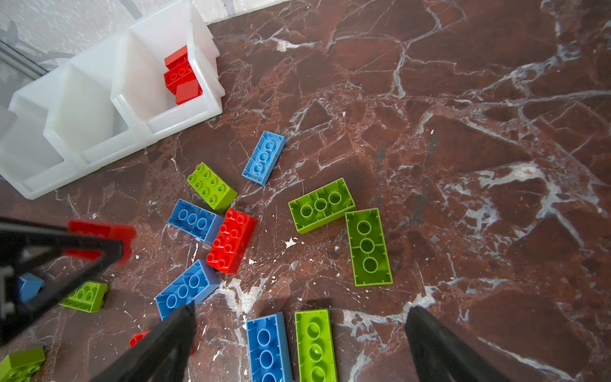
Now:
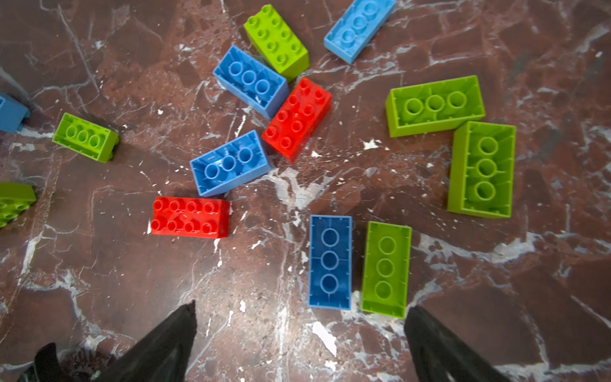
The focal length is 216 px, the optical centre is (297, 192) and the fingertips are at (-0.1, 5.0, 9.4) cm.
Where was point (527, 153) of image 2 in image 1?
[405, 218]
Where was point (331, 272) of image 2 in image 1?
[269, 370]
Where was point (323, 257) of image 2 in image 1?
[261, 357]
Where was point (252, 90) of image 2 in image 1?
[195, 228]
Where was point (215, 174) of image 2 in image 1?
[174, 303]
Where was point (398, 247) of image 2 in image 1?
[322, 330]
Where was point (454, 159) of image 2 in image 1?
[348, 240]
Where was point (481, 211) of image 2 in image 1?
[371, 284]
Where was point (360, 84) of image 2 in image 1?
[275, 197]
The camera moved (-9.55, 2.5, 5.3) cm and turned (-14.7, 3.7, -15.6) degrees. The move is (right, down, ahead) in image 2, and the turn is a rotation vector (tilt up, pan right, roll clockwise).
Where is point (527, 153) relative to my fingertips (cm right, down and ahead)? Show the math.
Same point in image 1: (405, 218)
Lens distortion: small
With the camera's turn undone = (405, 218) rotated by (14.7, -3.7, 15.6) degrees = (384, 188)
Disparity in x = 384 - 527 = -143 px
Pixels from centre = 384 - 297 = 87 px
Depth = (focal length × move right - pixels from centre × move ahead) / disparity = (216 × (-9.55) - 87 × 5.3) / (-143) = (-2062.8 - 461.1) / (-143) = -2523.9 / (-143) = 17.6 cm
Right of the camera ≈ 18.8 cm
Down from the camera ≈ -3.0 cm
Offset = (right, down, depth) - fingertips = (18.8, -3.0, 17.6) - (-0.1, 5.0, 9.4) = (18.9, -8.0, 8.2) cm
Between the fingers? no
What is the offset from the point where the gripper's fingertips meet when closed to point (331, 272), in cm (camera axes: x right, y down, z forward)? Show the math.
Same point in image 1: (269, 370)
Lens distortion: small
With the camera's turn undone = (269, 370) rotated by (14.7, -3.7, 15.6) degrees = (226, 281)
Disparity in x = 226 - 331 = -105 px
Pixels from centre = 226 - 297 = -71 px
Depth = (focal length × move right - pixels from centre × move ahead) / disparity = (216 × (-9.55) - (-71) × 5.3) / (-105) = (-2062.8 - (-376.3)) / (-105) = -1686.5 / (-105) = 16.1 cm
Right of the camera ≈ 2.6 cm
Down from the camera ≈ 5.5 cm
Offset = (right, down, depth) - fingertips = (2.6, 5.5, 16.1) - (-0.1, 5.0, 9.4) = (2.7, 0.5, 6.7) cm
Between the fingers? no
